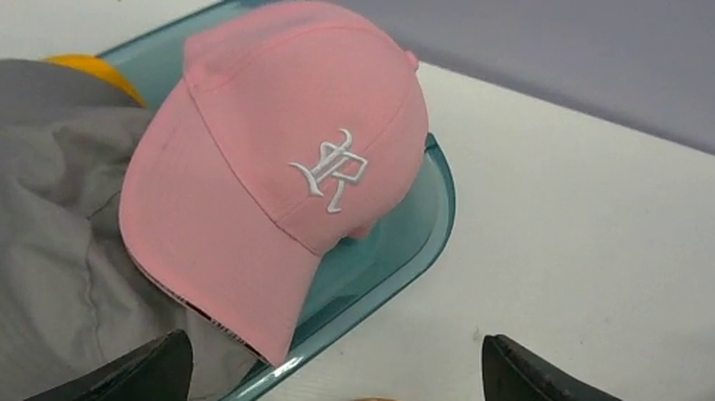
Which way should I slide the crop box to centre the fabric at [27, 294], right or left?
left

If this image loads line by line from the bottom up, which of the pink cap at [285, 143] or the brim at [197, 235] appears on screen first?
the brim

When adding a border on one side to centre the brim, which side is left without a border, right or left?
right

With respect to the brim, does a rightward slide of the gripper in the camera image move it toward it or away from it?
away from it

